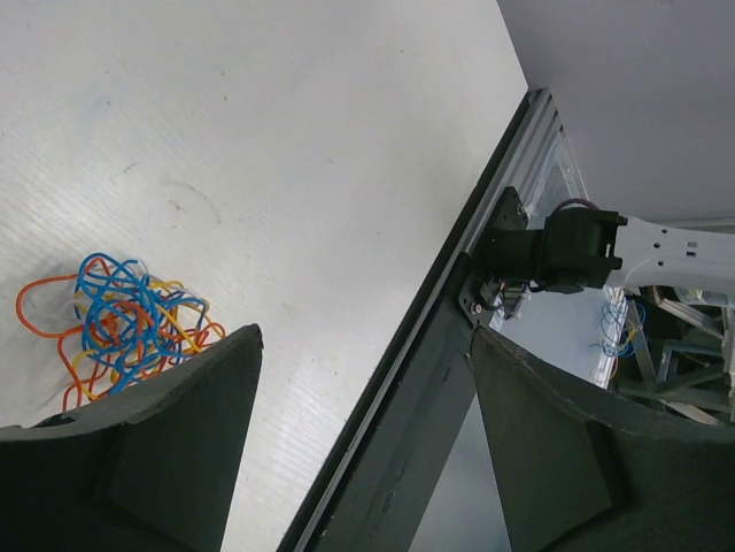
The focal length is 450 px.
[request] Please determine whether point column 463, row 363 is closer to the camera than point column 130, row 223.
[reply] No
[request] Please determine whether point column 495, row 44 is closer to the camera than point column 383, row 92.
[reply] No
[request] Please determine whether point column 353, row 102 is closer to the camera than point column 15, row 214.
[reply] No
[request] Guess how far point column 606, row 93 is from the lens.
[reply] Roughly 0.660 m
